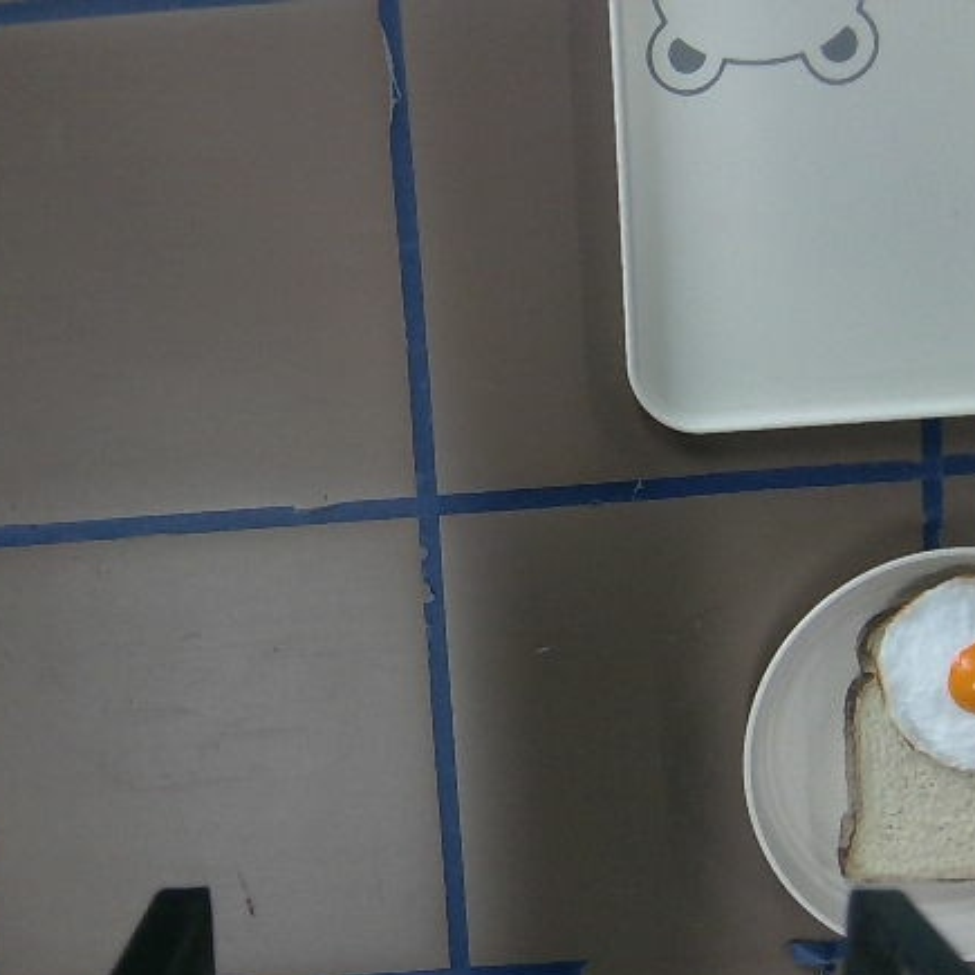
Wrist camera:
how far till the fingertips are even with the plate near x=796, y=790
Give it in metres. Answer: 0.339 m
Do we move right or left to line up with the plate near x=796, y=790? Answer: right
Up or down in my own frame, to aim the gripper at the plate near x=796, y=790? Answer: down
